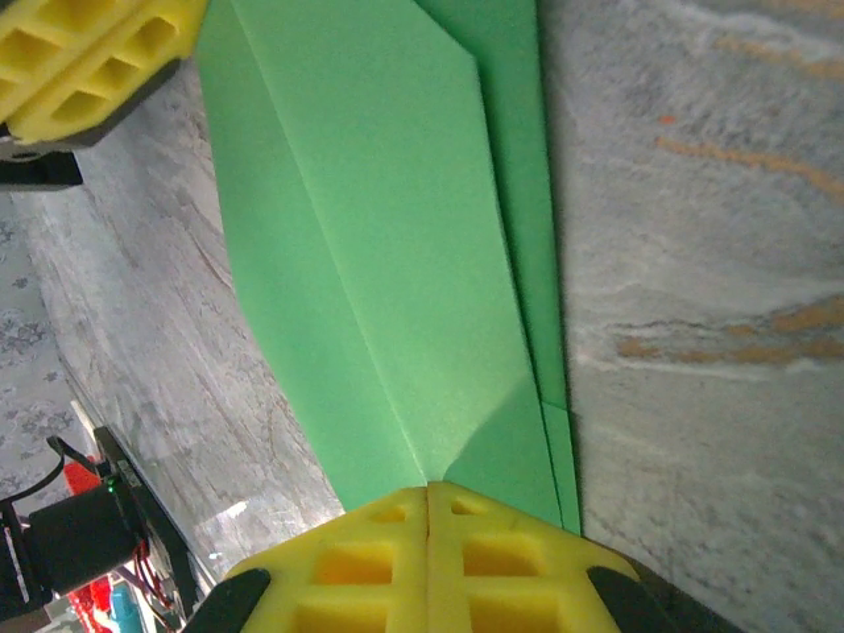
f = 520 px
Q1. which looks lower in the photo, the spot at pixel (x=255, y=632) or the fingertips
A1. the spot at pixel (x=255, y=632)

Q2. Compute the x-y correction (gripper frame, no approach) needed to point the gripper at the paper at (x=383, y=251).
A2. 0.7 centimeters to the left, 4.7 centimeters up

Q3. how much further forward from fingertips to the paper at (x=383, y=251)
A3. 0.8 centimeters

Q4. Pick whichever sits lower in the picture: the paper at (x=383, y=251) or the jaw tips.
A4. the jaw tips

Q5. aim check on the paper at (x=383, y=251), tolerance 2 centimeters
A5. no

